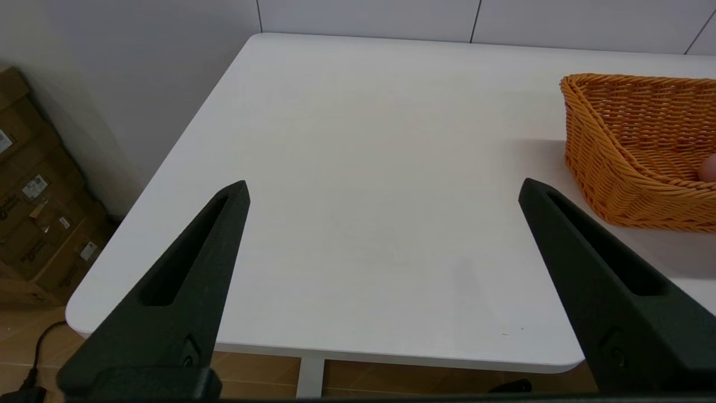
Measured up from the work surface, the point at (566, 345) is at 0.0 centimetres.
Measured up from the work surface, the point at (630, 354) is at 20.2 centimetres.
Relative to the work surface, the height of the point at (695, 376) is 21.1 centimetres.
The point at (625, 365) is 19.9 centimetres above the work surface.
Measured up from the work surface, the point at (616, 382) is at 19.4 centimetres.
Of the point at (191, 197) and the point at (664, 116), the point at (664, 116) is higher.
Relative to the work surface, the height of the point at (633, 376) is 20.0 centimetres.
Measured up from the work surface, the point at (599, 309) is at 20.0 centimetres.
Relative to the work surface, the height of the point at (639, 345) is 20.6 centimetres.
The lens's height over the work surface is 27.3 centimetres.
